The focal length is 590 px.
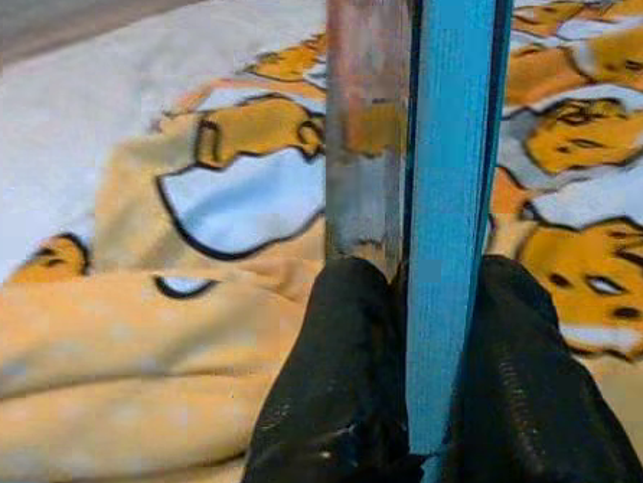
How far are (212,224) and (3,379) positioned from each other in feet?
0.468

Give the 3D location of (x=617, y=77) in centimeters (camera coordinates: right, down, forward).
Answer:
(28.7, -15.9, 53.9)

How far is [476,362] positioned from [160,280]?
11.42 inches

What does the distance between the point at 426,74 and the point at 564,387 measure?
38mm

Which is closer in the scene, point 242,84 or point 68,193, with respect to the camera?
point 242,84

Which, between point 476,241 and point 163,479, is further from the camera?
point 163,479

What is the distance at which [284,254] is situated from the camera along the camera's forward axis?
13.76 inches

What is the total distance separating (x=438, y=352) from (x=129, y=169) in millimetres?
399

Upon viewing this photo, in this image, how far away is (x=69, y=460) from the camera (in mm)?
277

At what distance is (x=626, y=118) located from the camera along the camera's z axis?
1.513 ft

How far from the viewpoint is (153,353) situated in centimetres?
29.6

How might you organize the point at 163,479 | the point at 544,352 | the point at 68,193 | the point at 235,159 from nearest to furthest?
the point at 544,352 < the point at 163,479 < the point at 235,159 < the point at 68,193

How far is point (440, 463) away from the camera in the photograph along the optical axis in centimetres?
7.3

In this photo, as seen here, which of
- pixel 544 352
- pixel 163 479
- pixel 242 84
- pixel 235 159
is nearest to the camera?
pixel 544 352

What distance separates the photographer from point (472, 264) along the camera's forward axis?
2.70 inches

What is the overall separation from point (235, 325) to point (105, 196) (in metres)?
0.168

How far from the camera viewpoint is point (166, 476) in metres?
0.276

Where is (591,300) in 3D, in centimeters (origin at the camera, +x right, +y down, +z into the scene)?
(14.1, 3.1, 29.3)

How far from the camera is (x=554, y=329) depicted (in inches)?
2.80

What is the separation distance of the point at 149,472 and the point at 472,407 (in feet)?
0.798

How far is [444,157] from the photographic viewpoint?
6.7 cm

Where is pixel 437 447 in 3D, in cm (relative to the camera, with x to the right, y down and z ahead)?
(1.5, 2.6, 7.2)

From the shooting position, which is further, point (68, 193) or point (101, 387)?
point (68, 193)
